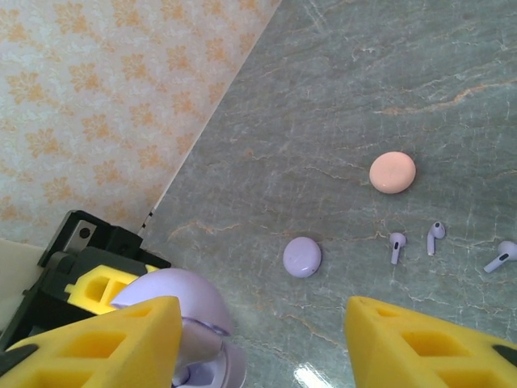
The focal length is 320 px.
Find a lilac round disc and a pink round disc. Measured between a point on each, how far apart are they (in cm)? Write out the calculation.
Lilac round disc: at (302, 254), depth ≈ 37.8 cm
Pink round disc: at (393, 170), depth ≈ 34.7 cm
Gap across the image ≈ 13.8 cm
Depth gap = 37.8 - 34.7 = 3.1 cm
Distance = sqrt(gap across the image^2 + depth gap^2) = sqrt(13.8^2 + 3.1^2) = 14.1 cm
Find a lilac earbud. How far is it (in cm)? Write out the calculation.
Position in the image: (397, 238)
Edge pixels: (397, 233), (397, 260)
Apparent size = 260 - 233 = 27 px
Real size ≈ 2.8 cm
Distance = focal length * real size / apparent size = 320 * 2.8 / 27 = 33.2 cm
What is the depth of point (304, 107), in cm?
50.7
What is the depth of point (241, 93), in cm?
63.5
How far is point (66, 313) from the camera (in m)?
0.152
